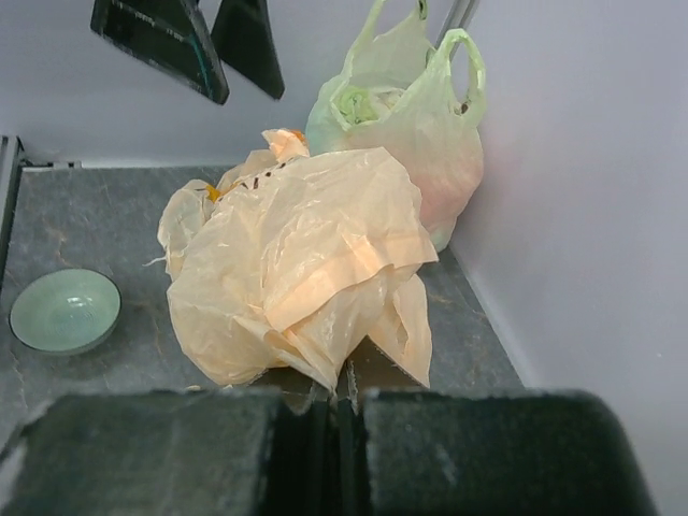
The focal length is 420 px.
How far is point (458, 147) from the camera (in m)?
0.594
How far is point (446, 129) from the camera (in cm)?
56.8
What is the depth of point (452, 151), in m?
0.591
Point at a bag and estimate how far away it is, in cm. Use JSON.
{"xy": [395, 113], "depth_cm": 54.3}
